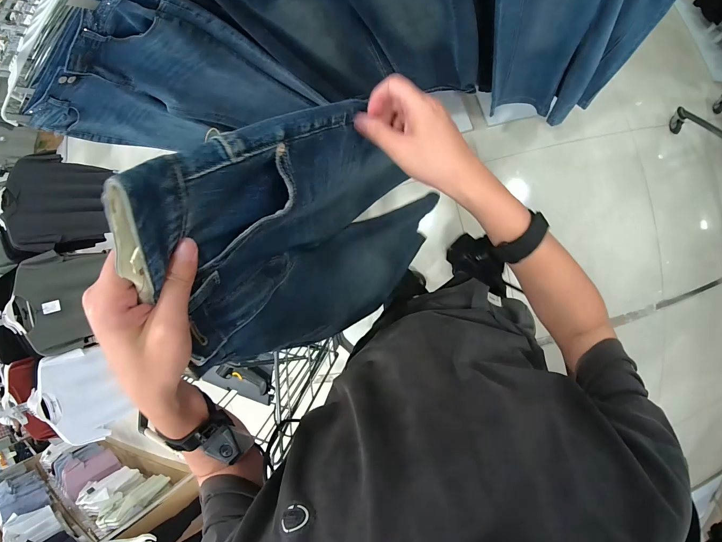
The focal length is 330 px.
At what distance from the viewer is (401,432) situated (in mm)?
243

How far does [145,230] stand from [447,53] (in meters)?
0.772

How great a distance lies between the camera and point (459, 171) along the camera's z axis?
10.53 inches

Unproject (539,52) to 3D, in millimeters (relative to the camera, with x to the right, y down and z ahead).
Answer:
(458, -549, 600)

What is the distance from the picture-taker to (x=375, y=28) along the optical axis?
55.3cm

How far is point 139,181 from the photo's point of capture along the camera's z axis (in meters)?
0.121

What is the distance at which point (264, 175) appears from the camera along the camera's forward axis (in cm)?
22.3

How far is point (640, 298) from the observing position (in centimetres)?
121.0

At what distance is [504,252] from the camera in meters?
0.299

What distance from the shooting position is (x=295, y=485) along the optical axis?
0.806ft

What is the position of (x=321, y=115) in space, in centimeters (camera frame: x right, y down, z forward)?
(-3.1, -12.2, 23.7)

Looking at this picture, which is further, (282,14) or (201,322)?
(282,14)

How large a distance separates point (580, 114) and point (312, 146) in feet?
5.170

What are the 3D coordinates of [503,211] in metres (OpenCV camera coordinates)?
(0.130, -0.053, 0.274)

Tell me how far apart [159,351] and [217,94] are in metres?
0.692

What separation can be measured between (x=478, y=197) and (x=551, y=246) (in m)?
0.093

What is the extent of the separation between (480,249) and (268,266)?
0.211 metres

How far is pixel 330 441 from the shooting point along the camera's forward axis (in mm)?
302

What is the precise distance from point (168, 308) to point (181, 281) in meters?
0.019
